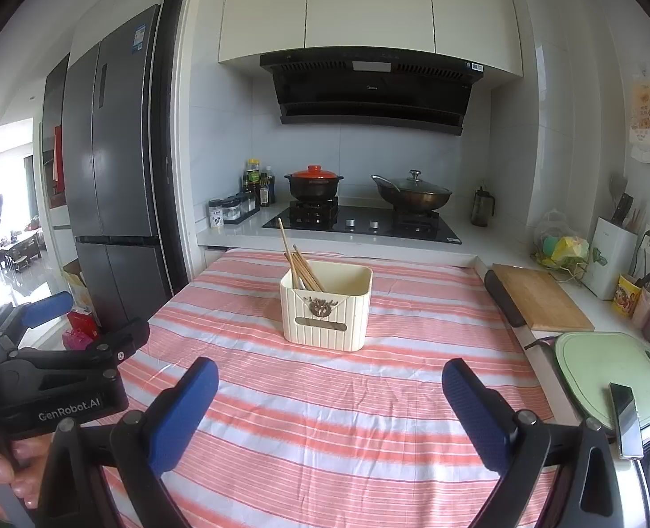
Question: How much more remote from the camera is the cream ribbed utensil holder seen at column 326, row 309 than the pink-and-white striped tablecloth seen at column 333, row 415? No need to be exact.
Answer: approximately 103 mm

Question: Depth of the surface at column 380, row 352 from the viewer? No need to be exact.
Answer: approximately 497 mm

Question: closer to camera: the surface at column 458, row 198 or the wooden cutting board seen at column 538, row 297?
Answer: the wooden cutting board seen at column 538, row 297

Question: How far away does the surface at column 135, row 296 sit from the point where this was shot? No need to be exact.
Answer: approximately 1131 mm

Question: Is it the surface at column 284, row 475 or the surface at column 268, row 385 that's closer to the camera?
Answer: the surface at column 284, row 475

Question: How far is the pink-and-white striped tablecloth seen at column 333, row 415 to the cream ribbed utensil holder seen at column 326, row 309? No need to be exact.
Answer: approximately 182 mm

